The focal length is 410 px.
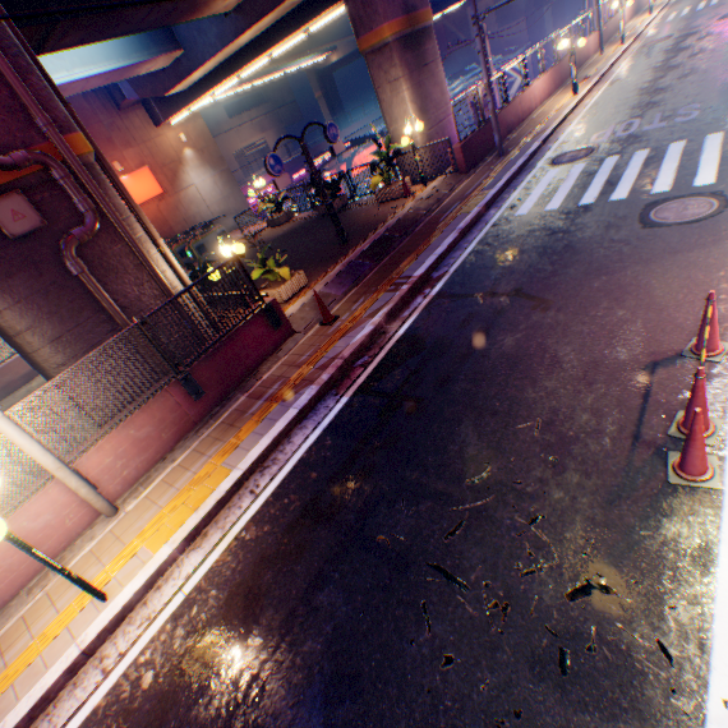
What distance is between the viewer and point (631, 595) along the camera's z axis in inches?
132

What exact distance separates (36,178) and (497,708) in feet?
31.6

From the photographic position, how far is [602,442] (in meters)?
4.59

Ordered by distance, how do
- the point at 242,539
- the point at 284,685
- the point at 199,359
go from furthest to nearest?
1. the point at 199,359
2. the point at 242,539
3. the point at 284,685

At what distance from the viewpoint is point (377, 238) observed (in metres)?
12.3

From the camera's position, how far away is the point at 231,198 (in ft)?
93.4

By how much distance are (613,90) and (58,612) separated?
24.3 meters

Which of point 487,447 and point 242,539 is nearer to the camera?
point 487,447

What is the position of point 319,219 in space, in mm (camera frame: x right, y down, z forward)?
(-1880, -6241, 17800)

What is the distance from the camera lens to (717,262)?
20.5 ft

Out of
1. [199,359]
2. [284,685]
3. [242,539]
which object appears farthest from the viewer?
[199,359]

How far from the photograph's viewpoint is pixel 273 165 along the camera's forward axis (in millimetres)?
10959

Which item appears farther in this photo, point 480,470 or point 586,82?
point 586,82

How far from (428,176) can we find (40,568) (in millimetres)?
16260

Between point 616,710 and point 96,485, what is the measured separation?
724 cm

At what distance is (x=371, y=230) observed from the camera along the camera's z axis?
1344cm

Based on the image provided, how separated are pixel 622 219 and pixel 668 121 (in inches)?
252

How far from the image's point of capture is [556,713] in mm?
2975

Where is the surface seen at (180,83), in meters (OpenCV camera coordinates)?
(-8.46, -12.96, 19.32)

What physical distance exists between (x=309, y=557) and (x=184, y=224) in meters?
26.3

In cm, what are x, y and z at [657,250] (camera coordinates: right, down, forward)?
(513, -197, 710)

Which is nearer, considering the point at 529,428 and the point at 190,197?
the point at 529,428

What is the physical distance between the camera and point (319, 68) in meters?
49.0
